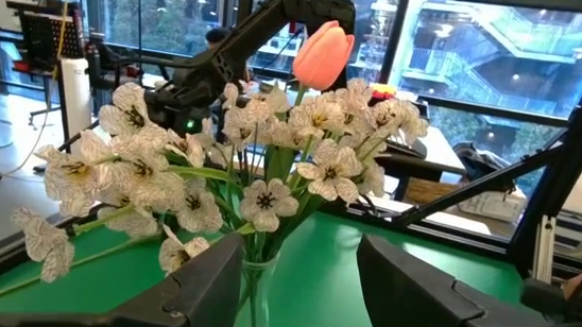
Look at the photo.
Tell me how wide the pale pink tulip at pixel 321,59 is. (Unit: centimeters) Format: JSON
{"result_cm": 3.2}

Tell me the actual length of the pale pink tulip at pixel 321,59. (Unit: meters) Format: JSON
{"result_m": 0.047}

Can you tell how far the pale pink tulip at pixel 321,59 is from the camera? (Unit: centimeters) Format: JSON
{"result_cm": 24.5}

